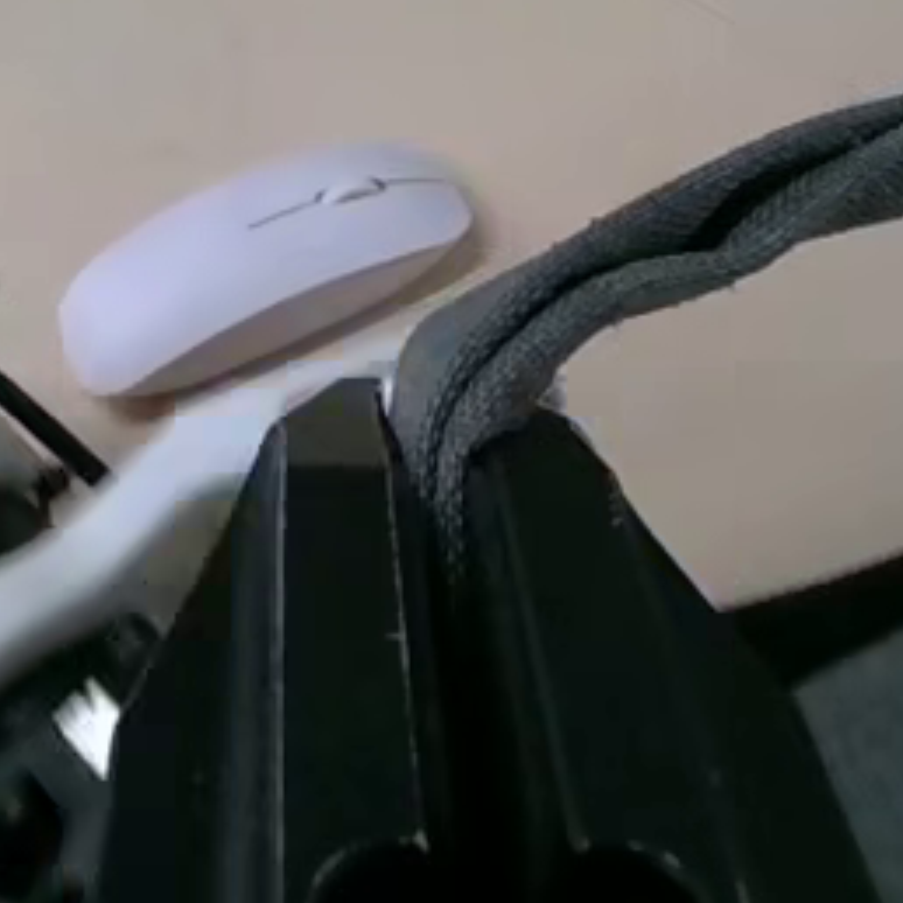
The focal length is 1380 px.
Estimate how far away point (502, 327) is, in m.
0.083
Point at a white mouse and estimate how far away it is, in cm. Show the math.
Location: (274, 253)
Edge pixels: (63, 347), (451, 177)
Size in pixels = √((451 - 63)² + (347 - 177)²) = 424 px
Real size ≈ 10.6 cm
Distance = focal length · real size / size in pixels = 1380 · 10.6 / 424 = 34.5 cm
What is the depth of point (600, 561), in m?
0.070
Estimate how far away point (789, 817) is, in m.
0.060
